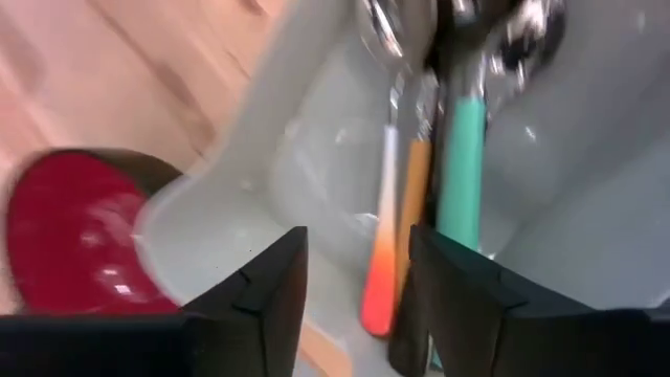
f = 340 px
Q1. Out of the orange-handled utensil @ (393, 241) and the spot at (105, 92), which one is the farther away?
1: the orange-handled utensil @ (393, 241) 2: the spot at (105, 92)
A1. 2

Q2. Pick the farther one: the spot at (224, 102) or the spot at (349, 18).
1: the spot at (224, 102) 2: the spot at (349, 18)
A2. 1

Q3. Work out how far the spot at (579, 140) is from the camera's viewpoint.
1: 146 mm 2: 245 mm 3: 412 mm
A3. 1

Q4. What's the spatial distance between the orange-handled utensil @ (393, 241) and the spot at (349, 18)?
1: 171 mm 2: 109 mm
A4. 2

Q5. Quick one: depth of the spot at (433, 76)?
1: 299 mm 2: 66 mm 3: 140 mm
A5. 3

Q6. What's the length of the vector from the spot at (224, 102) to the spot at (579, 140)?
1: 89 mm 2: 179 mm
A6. 2

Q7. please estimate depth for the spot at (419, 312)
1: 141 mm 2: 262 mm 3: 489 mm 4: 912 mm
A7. 1

